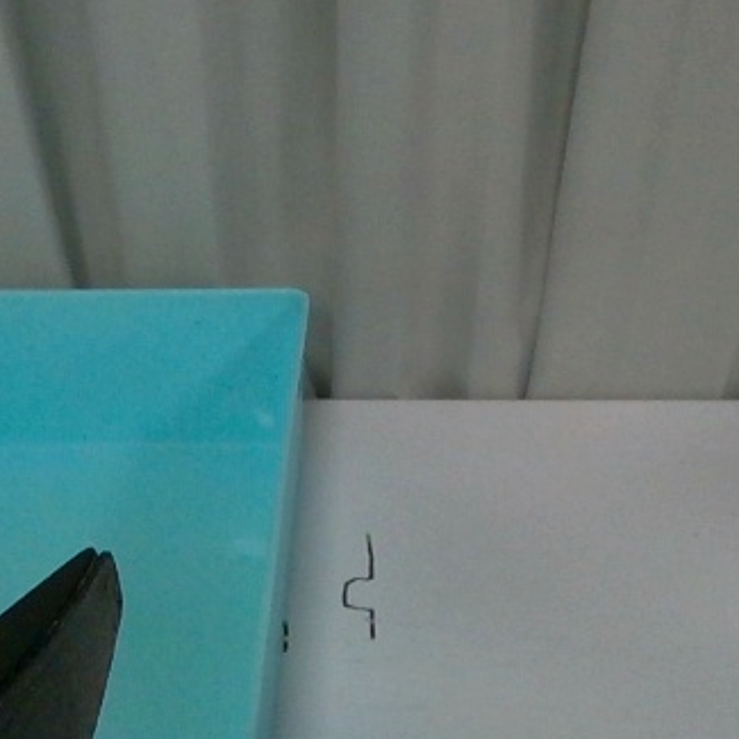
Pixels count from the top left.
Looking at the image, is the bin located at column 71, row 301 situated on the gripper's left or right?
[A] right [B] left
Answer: [B] left
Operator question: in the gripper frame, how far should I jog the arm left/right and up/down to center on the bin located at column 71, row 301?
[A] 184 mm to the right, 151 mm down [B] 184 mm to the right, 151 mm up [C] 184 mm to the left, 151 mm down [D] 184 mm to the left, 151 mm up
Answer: [C] 184 mm to the left, 151 mm down
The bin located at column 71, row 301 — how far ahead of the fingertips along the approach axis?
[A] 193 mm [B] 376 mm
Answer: [B] 376 mm
